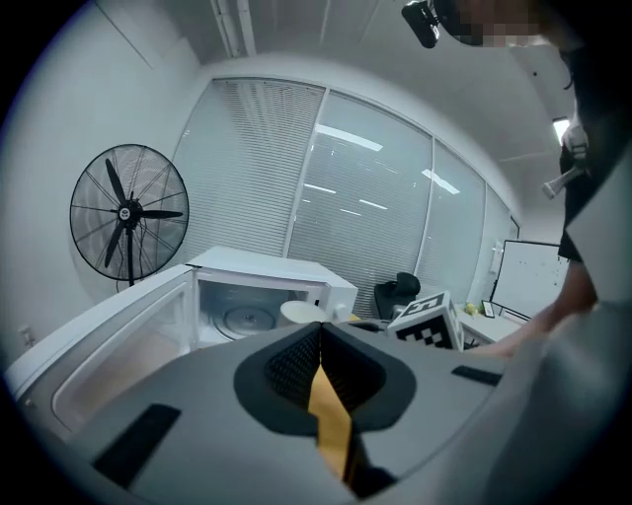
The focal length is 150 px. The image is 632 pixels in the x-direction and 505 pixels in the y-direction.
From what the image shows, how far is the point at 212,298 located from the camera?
476 millimetres

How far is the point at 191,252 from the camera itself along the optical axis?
911 mm

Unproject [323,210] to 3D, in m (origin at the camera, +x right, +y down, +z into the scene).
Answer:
(0.042, -0.287, 1.010)

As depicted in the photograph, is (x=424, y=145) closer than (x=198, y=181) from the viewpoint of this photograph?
No

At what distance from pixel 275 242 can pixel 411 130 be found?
1594mm

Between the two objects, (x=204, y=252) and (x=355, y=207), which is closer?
(x=204, y=252)

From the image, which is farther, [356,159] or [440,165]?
[440,165]

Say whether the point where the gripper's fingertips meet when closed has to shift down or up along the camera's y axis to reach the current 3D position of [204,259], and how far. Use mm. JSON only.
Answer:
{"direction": "up", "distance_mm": 33}

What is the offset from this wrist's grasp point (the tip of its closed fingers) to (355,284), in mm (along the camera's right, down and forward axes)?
(279, 197, 993)

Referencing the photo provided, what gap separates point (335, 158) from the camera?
38.53 inches

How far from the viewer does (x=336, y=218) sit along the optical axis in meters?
1.029

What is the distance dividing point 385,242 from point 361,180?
50.8 cm

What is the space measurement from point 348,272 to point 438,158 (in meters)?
1.476

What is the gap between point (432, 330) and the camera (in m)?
0.116

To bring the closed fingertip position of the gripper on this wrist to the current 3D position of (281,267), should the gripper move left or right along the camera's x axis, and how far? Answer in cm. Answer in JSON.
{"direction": "left", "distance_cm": 11.7}

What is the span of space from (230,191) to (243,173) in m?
0.159

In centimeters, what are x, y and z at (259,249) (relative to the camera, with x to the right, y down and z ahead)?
(-40.0, -1.9, 98.6)

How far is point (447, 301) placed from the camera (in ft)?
0.412

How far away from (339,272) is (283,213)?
574mm

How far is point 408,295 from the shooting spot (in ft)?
3.307

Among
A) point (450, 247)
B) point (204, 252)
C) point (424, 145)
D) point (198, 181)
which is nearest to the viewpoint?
point (204, 252)

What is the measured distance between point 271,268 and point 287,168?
0.836 metres

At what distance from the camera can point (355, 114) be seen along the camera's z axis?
954 millimetres

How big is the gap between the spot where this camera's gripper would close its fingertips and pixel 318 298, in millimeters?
315

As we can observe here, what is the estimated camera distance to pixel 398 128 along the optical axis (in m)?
1.014

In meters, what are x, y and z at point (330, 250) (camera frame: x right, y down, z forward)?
(0.092, -0.013, 1.048)

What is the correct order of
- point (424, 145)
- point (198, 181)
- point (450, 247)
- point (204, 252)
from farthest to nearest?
1. point (450, 247)
2. point (424, 145)
3. point (198, 181)
4. point (204, 252)
